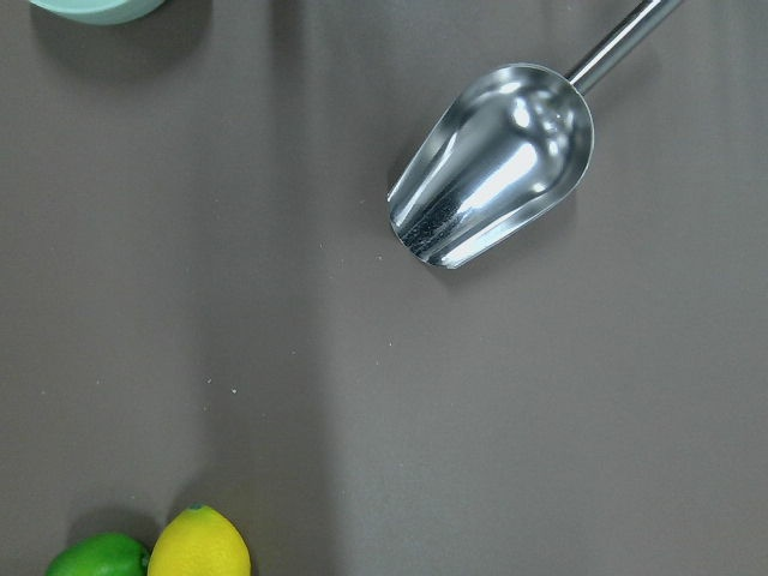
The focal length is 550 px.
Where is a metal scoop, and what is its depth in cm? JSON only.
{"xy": [508, 150], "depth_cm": 37.3}
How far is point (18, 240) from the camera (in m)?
0.41
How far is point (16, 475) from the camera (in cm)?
40.4
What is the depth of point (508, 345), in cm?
39.5
